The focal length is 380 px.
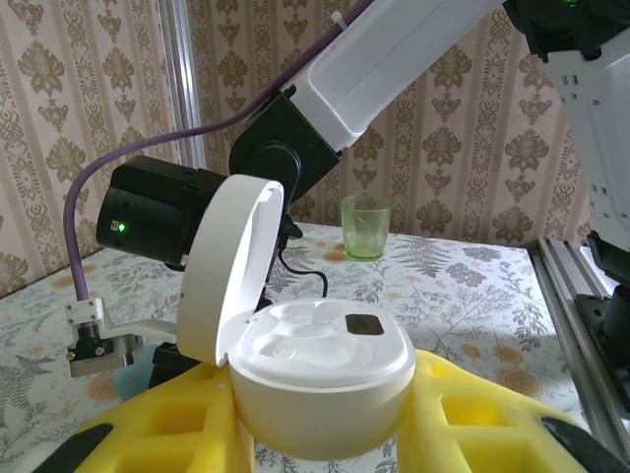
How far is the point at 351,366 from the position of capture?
0.226 feet

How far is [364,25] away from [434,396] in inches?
9.25

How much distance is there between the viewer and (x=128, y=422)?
0.063 m

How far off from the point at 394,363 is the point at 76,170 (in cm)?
71.0

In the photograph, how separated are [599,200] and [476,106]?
365 millimetres

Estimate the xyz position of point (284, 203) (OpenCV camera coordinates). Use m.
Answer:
(-0.021, -0.022, 0.246)

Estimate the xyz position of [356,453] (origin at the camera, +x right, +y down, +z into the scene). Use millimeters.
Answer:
(7, 40, 70)

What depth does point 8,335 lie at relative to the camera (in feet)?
1.474

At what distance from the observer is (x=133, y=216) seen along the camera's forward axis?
10.05 inches

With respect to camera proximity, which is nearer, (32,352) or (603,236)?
(603,236)

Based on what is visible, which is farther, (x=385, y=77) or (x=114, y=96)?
(x=114, y=96)

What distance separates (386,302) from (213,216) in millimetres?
459

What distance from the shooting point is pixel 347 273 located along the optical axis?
58.4cm

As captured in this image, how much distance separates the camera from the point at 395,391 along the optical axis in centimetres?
6.9

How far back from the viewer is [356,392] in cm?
6.4

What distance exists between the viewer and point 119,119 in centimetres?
69.7

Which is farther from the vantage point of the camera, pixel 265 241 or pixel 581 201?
pixel 581 201
